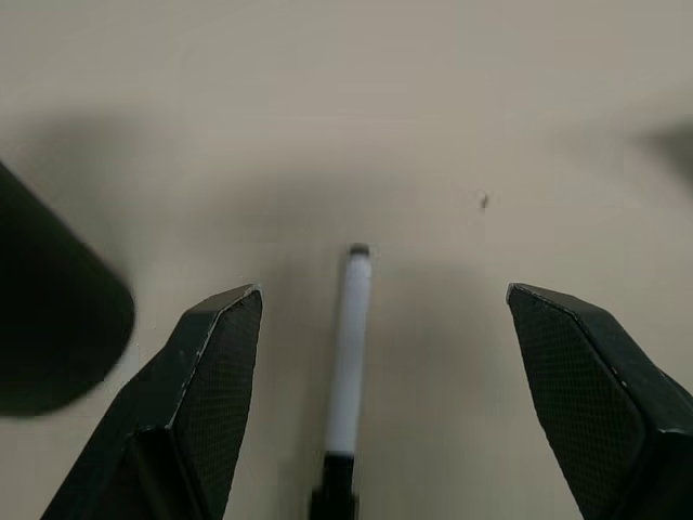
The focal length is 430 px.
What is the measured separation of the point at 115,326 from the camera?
0.143 m

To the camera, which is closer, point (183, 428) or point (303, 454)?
point (183, 428)

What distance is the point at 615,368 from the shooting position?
0.210 feet

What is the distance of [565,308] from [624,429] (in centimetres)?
2.3

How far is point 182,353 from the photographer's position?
6.7 cm

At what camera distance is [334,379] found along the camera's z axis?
135 mm

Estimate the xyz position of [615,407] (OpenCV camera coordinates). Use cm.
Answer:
(4.1, 2.2, 6.3)

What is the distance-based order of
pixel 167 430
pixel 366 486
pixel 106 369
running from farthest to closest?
pixel 106 369
pixel 366 486
pixel 167 430

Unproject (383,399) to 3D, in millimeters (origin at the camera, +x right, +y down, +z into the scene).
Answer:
(12, 42, 129)

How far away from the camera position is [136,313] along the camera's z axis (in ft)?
0.523

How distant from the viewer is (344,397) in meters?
0.131

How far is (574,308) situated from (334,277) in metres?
0.091

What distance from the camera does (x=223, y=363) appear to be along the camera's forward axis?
7.5 cm

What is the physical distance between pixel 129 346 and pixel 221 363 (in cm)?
9.9

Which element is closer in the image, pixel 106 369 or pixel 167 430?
pixel 167 430

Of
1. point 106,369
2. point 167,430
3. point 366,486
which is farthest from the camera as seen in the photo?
point 106,369

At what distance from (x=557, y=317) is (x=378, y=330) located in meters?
0.070

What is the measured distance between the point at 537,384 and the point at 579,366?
0.062ft

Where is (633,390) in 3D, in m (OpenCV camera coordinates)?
(0.042, 0.019, 0.061)

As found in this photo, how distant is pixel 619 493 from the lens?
62 millimetres

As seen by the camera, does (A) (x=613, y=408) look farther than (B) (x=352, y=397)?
No

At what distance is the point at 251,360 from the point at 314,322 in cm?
5.4

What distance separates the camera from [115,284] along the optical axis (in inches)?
5.86
